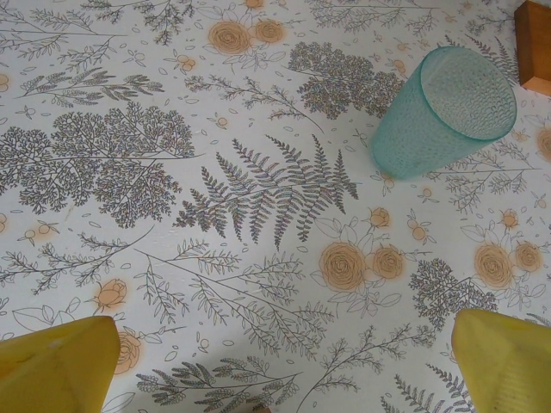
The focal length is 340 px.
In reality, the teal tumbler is 7 cm wide.
